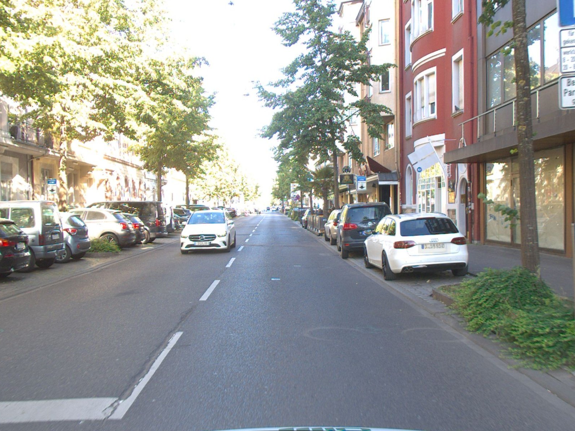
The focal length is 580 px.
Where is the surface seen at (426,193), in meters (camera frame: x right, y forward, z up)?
(6.70, 27.89, 1.00)

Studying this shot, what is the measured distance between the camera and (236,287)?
38.1ft

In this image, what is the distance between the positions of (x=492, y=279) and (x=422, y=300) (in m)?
2.25

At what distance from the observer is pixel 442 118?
976 inches

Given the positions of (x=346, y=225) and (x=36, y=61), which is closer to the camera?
(x=36, y=61)

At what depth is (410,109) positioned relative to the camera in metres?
30.5

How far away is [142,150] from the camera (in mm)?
42616

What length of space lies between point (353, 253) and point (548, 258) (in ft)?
40.7

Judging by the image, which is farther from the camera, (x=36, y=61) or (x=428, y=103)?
(x=428, y=103)

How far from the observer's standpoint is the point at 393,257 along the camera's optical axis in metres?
12.5

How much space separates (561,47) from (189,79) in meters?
17.5

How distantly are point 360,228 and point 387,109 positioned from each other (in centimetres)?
1739

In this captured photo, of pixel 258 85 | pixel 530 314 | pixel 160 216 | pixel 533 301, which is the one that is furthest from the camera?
pixel 258 85

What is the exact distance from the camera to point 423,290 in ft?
36.0

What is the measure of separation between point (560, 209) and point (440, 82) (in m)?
11.1

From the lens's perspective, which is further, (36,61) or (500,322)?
(36,61)

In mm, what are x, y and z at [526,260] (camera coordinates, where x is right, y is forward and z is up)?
(3296, 7966, -594)

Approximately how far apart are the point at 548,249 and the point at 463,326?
1.45m

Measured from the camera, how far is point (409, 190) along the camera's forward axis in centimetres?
3178

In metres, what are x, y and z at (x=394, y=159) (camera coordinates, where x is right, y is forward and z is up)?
(6.32, 34.16, 3.14)

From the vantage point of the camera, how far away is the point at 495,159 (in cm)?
1952

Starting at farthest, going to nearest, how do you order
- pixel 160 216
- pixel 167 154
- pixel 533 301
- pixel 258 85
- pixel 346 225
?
pixel 167 154 → pixel 258 85 → pixel 160 216 → pixel 346 225 → pixel 533 301

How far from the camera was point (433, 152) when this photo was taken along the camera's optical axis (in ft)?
78.2
